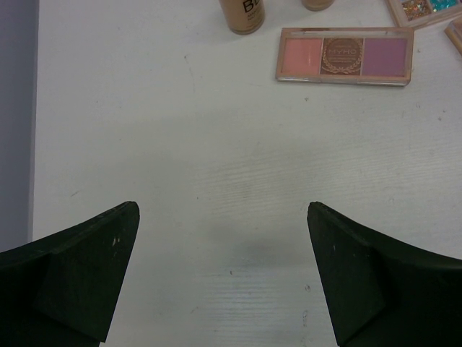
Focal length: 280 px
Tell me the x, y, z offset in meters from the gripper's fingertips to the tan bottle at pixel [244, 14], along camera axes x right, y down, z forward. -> (0.015, -0.153, 0.087)
